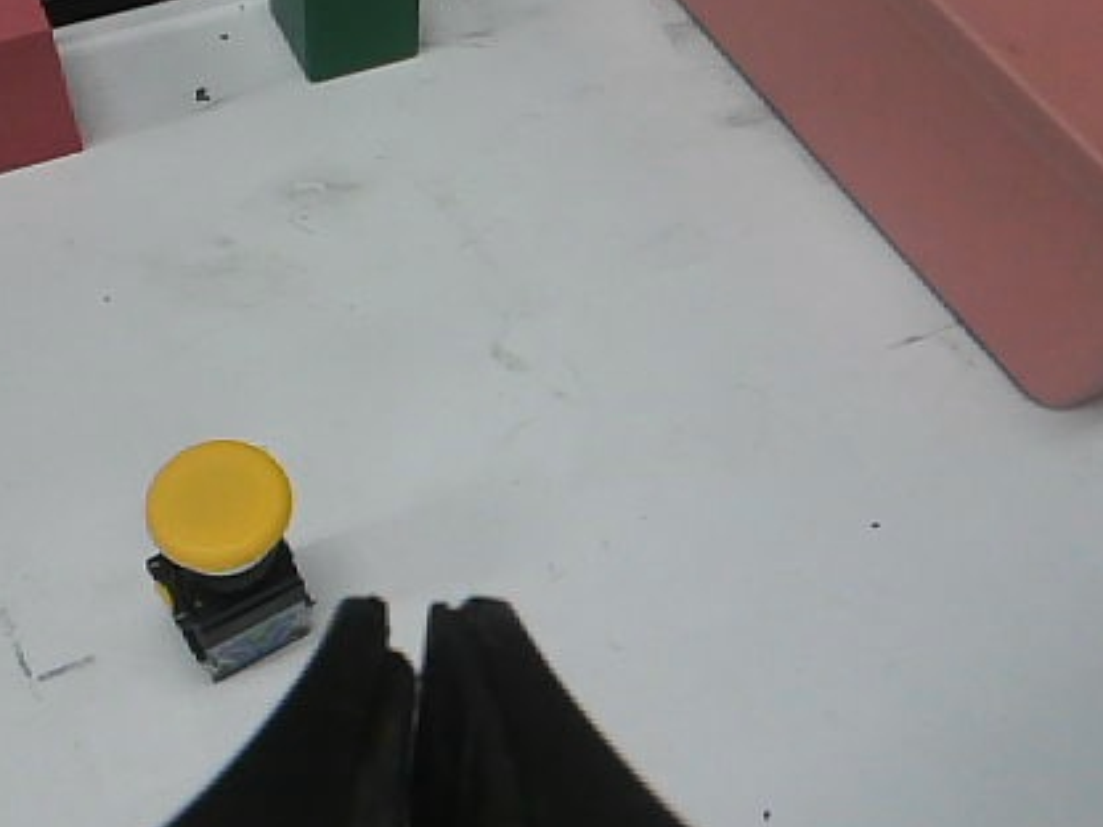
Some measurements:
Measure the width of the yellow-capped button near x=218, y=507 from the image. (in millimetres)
Maybe 37 millimetres.
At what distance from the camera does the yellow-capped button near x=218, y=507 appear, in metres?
0.34 metres or so.
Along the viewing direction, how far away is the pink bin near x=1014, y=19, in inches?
Somewhere near 22 inches.
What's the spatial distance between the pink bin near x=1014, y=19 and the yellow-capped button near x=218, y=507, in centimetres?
Looks like 43 centimetres.
